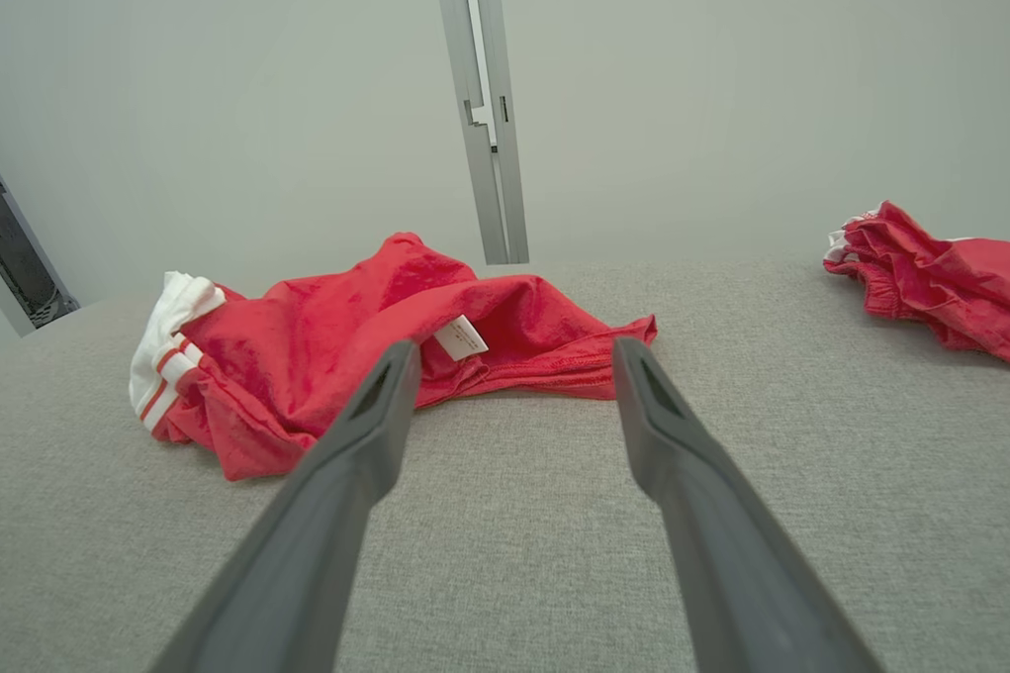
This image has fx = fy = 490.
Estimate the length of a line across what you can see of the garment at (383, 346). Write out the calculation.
True size ≈ 28.3 cm
Edge pixels: (129, 389), (585, 312)
Apparent size = √((585 - 129)² + (389 - 312)²) = 462 px
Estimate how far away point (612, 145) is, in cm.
70.8
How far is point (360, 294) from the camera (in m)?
0.33
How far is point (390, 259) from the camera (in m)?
0.34
